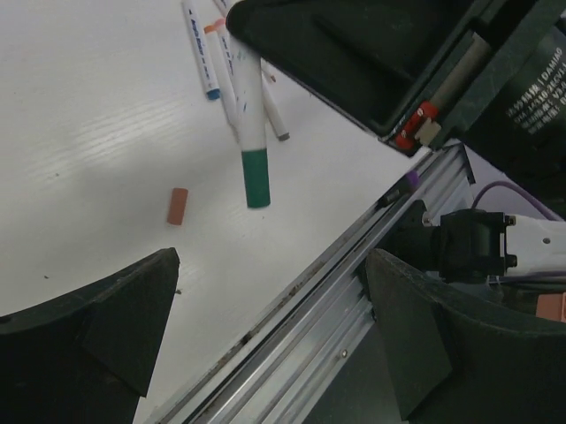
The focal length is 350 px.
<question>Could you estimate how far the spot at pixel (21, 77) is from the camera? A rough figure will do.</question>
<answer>The range from the camera to the spot at pixel (21, 77) is 232 millimetres.</answer>
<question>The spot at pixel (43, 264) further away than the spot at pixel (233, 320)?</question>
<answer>no</answer>
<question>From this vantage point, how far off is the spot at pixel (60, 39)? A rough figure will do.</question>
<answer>Seen from the camera, the spot at pixel (60, 39) lies at a depth of 249 millimetres.</answer>
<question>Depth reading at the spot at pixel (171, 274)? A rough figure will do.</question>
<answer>Looking through the camera, the spot at pixel (171, 274) is about 140 millimetres away.</answer>
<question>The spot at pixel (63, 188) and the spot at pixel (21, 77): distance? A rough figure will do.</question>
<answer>A straight line from the spot at pixel (63, 188) to the spot at pixel (21, 77) would be 78 millimetres long.</answer>
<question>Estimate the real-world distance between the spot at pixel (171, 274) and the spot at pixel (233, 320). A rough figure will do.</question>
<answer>The actual distance between the spot at pixel (171, 274) and the spot at pixel (233, 320) is close to 198 millimetres.</answer>
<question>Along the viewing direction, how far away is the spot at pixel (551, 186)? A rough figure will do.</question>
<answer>The spot at pixel (551, 186) is at a depth of 156 millimetres.</answer>
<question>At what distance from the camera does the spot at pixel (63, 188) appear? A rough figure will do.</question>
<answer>The spot at pixel (63, 188) lies at roughly 242 millimetres from the camera.</answer>
